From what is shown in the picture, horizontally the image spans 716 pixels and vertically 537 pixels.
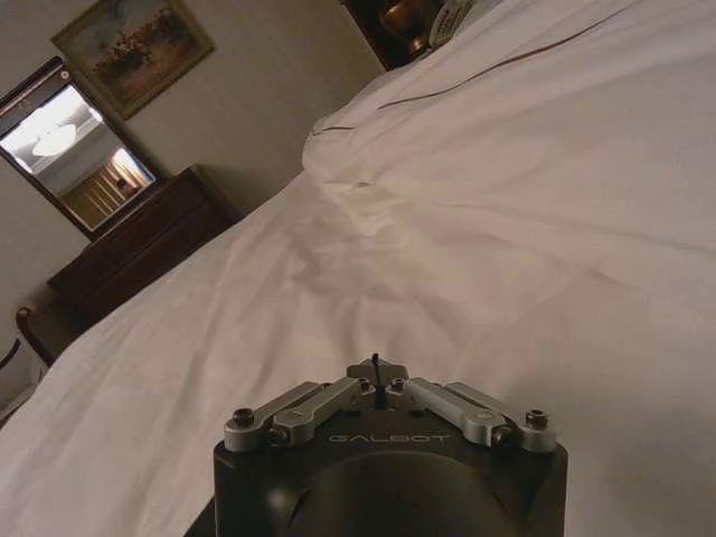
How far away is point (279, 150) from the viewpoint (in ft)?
10.513

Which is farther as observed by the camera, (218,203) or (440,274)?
(218,203)

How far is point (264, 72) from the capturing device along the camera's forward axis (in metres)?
3.035

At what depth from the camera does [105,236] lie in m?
2.657

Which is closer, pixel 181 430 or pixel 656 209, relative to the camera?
pixel 656 209

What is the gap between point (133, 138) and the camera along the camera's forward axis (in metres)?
2.953

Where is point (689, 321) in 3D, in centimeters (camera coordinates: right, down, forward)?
(14.7, 2.2, 18.9)

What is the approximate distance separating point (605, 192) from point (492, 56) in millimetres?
255

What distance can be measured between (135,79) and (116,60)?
0.491 feet

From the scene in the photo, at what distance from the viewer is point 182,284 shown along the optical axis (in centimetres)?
103.5

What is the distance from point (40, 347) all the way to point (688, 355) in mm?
3076

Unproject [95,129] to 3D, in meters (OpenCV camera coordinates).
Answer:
(-1.698, -0.940, 2.860)

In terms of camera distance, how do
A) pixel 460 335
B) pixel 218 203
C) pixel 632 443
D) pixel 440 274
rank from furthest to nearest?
pixel 218 203
pixel 440 274
pixel 460 335
pixel 632 443

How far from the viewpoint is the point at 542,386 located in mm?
220

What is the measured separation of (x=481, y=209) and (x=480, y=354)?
121 mm

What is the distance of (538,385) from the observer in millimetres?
222

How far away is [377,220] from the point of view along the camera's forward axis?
60.7cm

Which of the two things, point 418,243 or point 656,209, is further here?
point 418,243

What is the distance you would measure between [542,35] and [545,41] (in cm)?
2.1

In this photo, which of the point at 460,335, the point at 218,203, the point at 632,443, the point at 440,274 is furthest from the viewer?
the point at 218,203

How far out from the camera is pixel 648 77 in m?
0.223

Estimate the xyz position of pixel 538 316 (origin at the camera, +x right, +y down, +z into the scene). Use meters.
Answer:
(0.110, 0.027, 0.260)

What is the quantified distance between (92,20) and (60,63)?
331mm
